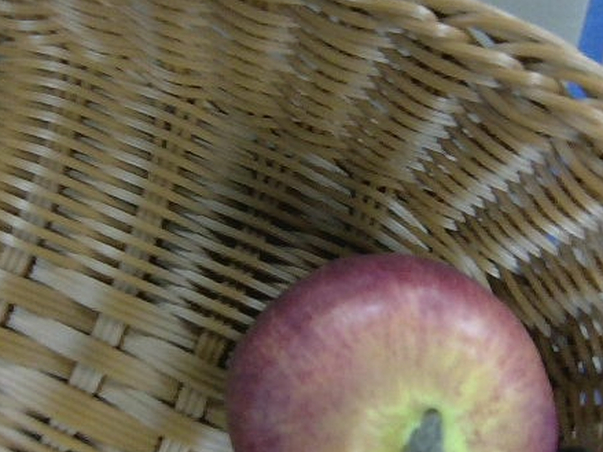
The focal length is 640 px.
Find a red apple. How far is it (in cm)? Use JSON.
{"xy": [393, 418], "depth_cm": 13.6}
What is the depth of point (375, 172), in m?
0.20
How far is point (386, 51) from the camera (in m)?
0.16
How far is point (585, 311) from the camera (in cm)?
18.1
